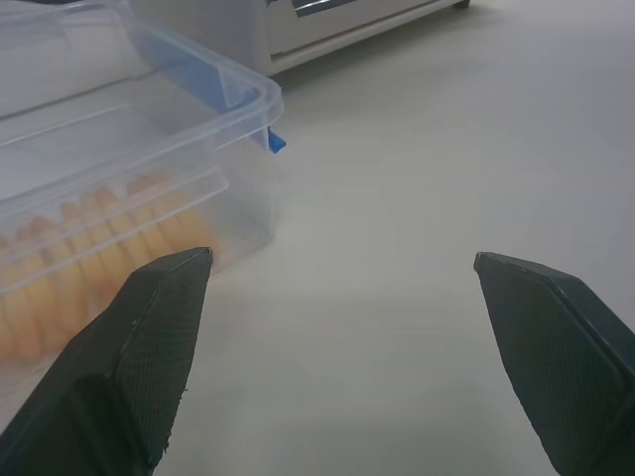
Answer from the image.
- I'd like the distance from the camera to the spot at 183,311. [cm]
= 8.0
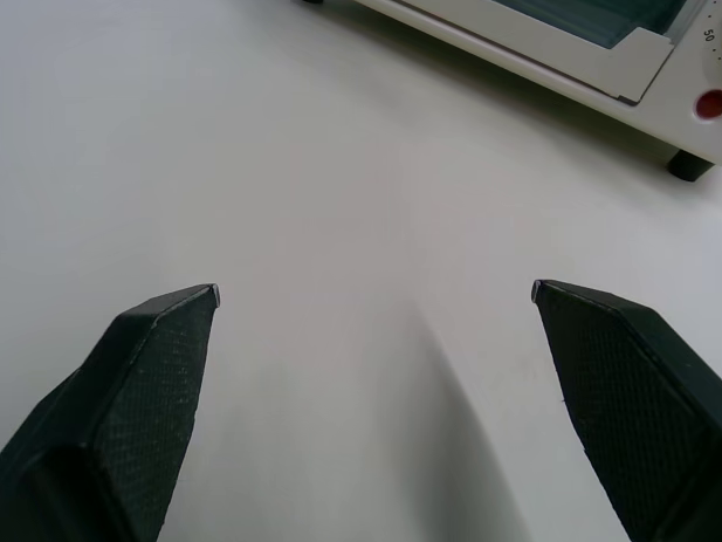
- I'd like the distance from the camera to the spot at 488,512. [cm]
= 10.4
